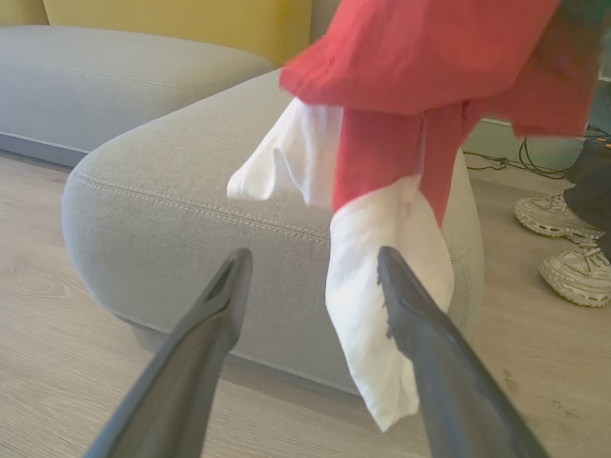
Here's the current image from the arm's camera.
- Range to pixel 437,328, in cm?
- Its depth is about 7.6 cm.
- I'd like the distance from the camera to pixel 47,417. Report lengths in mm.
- Its depth is about 503 mm.
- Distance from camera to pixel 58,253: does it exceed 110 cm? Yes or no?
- No.
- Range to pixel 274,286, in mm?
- 386 mm from the camera.
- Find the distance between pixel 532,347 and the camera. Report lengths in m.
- It's roughly 0.659 m from the lens.
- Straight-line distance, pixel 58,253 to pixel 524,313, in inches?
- Somewhere around 44.5 in.
